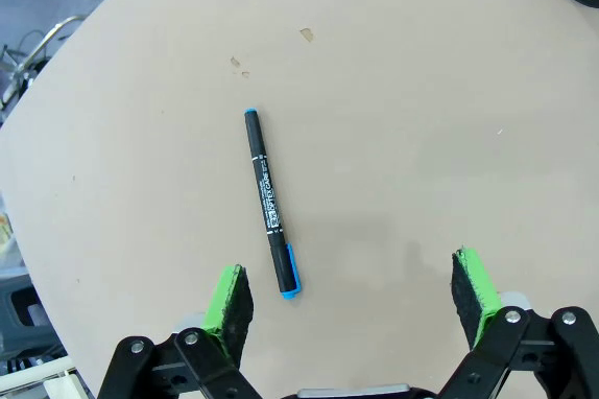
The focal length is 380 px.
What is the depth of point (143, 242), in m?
0.27
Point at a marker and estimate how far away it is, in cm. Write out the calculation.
Location: (282, 251)
Edges: (249, 109), (292, 298)
Apparent span = √((292 - 249)² + (298 - 109)²) = 194 px
Physical span ≈ 13.3 cm
Distance = focal length × physical span / apparent span = 380 × 13.3 / 194 = 26.1 cm
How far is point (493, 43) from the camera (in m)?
0.24
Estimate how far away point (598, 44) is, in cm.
22.8
